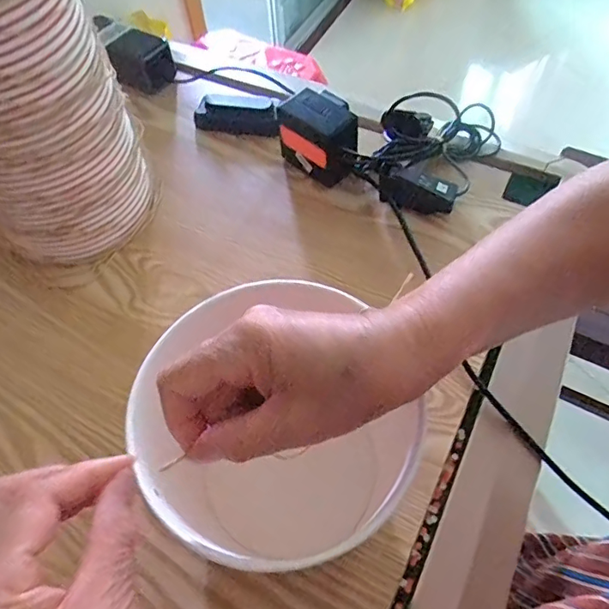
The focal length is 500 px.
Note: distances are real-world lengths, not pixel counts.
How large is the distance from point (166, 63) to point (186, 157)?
0.507 feet

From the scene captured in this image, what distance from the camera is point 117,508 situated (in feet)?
0.722

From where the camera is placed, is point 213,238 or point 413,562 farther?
point 213,238

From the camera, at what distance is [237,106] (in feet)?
1.949

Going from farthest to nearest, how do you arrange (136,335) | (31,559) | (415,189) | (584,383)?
(584,383), (415,189), (136,335), (31,559)

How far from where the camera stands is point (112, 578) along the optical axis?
0.654 ft

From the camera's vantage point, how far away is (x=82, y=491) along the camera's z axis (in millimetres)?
217

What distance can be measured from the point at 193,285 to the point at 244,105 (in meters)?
0.244

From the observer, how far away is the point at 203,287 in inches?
19.17

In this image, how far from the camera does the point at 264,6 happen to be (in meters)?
1.931

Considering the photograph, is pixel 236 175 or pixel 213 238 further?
pixel 236 175

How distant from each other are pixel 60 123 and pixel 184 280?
17.0cm

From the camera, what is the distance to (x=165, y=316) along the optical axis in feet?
1.547

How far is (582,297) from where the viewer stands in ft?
0.926

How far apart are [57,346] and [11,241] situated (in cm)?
11.7

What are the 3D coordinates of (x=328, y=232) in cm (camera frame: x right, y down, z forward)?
(2.5, -7.6, 52.6)

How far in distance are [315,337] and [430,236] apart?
1.050 feet

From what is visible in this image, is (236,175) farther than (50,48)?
Yes

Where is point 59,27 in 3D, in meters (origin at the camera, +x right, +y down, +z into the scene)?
(-0.181, -0.205, 0.374)

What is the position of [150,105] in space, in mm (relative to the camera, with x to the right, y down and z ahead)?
(-195, -252, 640)

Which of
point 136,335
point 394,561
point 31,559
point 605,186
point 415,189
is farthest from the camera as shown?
point 415,189

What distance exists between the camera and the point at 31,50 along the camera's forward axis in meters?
0.356

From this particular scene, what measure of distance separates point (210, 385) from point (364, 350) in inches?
2.86
